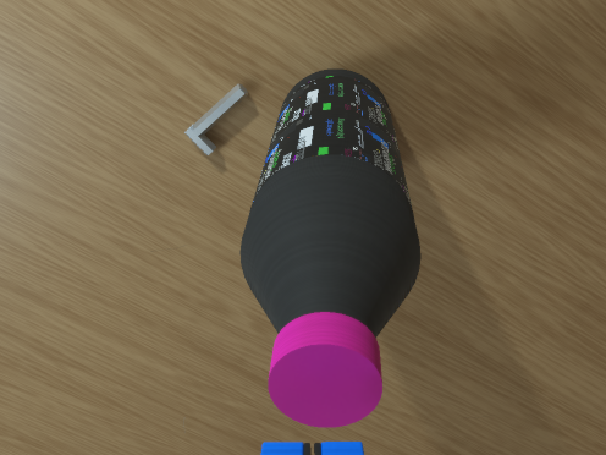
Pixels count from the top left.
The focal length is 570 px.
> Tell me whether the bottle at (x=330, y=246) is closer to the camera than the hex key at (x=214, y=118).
Yes
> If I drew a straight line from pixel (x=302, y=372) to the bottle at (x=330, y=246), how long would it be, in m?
0.041
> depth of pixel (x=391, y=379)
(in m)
0.415
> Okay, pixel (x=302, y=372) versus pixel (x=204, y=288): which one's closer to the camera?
pixel (x=302, y=372)
